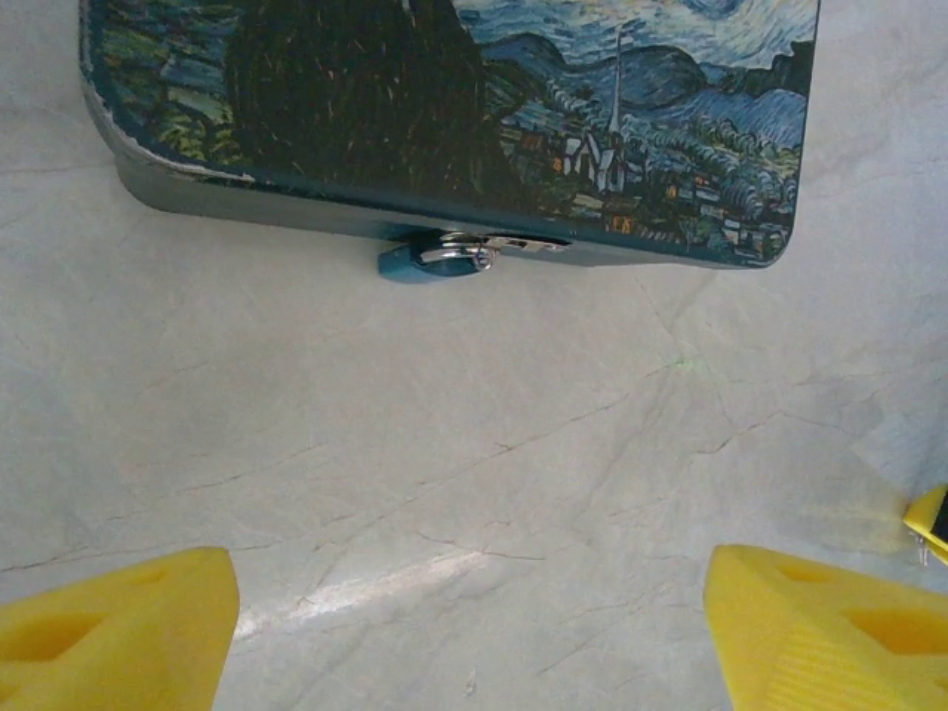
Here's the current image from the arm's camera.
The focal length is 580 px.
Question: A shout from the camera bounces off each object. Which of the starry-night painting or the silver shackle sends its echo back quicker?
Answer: the starry-night painting

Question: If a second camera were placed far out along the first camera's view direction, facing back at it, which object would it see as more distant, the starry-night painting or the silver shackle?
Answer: the starry-night painting

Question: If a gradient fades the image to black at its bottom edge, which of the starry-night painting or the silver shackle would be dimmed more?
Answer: the silver shackle

